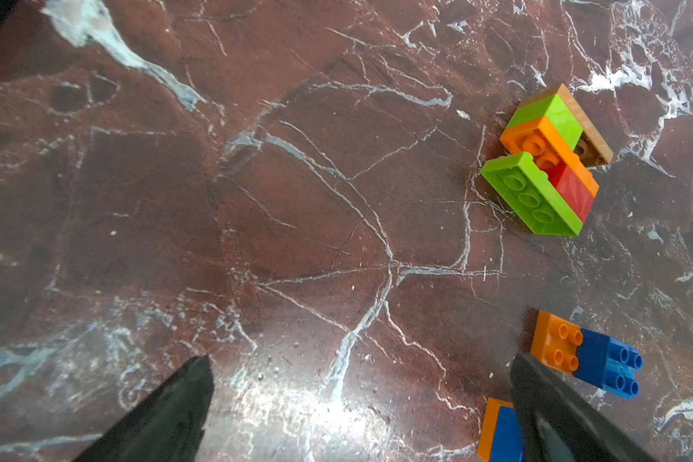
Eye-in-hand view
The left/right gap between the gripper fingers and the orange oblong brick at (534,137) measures 0.11m to the right.
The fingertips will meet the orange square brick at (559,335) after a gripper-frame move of 0.13m to the right, 0.08m down and 0.08m forward.
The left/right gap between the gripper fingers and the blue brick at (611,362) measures 0.17m to the right.
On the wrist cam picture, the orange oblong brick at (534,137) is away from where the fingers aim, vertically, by 0.03m up.
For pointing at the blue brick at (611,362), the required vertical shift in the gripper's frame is down.
